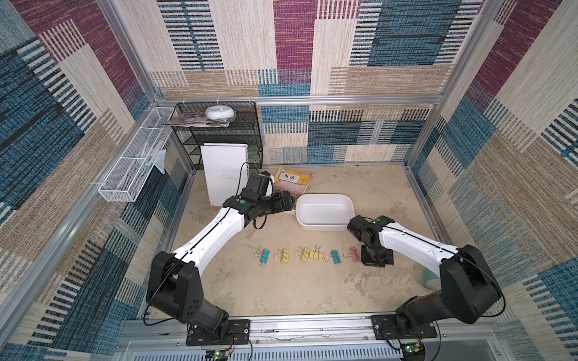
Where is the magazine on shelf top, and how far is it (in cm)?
(199, 119), 92.0 cm
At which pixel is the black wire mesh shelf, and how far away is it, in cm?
(243, 129), 110.0 cm
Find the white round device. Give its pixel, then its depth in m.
(218, 112), 0.875 m
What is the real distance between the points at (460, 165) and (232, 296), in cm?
100.2
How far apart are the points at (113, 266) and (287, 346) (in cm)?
60.8
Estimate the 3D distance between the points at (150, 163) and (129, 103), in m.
0.25
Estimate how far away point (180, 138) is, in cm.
110.2
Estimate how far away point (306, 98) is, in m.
0.99
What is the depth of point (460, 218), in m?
0.91
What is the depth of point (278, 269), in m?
0.89
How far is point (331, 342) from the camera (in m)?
0.74
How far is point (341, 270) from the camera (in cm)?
88.3
